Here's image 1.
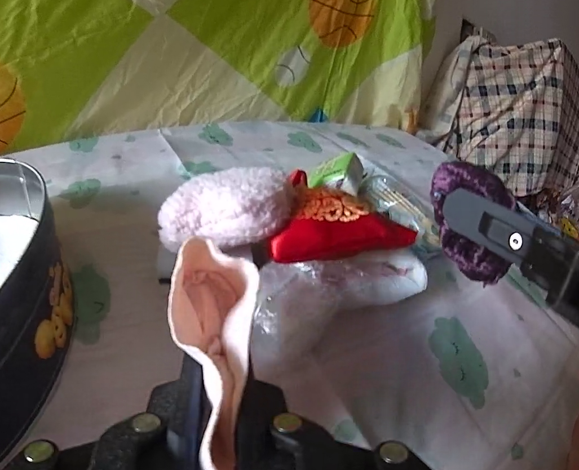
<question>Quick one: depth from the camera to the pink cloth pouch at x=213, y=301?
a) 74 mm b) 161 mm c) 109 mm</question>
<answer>c</answer>
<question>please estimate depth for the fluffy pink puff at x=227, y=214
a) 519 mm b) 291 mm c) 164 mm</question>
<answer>c</answer>
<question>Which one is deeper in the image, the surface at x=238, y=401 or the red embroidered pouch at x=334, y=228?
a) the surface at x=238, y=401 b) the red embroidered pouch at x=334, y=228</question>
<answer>b</answer>
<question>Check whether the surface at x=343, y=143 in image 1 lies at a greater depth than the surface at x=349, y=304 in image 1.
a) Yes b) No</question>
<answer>a</answer>
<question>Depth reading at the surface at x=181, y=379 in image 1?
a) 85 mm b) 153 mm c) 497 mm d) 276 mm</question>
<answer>a</answer>
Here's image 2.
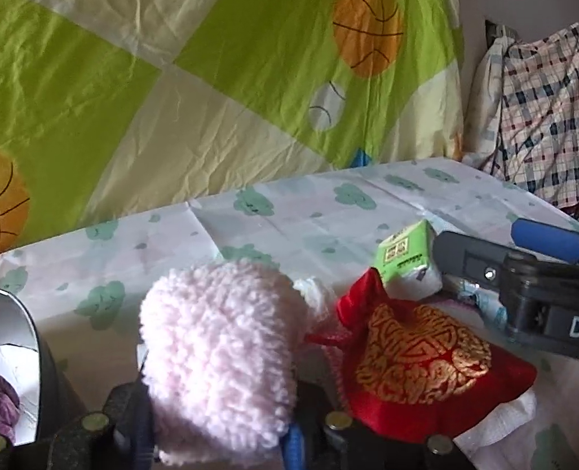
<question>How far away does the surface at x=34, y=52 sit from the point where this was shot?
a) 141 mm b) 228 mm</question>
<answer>b</answer>
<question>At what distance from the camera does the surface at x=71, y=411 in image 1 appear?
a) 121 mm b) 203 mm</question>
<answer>a</answer>
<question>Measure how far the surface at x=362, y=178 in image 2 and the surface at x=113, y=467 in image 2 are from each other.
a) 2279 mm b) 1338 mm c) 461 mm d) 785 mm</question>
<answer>c</answer>
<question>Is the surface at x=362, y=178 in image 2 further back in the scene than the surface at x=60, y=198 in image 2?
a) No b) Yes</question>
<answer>b</answer>
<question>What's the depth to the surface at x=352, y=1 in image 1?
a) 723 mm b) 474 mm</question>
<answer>b</answer>
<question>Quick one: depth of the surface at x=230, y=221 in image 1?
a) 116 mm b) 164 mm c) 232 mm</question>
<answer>b</answer>
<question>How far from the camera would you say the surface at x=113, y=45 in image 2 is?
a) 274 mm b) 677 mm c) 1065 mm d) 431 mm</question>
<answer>a</answer>
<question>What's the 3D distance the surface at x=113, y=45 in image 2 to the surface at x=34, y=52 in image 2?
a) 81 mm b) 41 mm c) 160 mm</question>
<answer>a</answer>
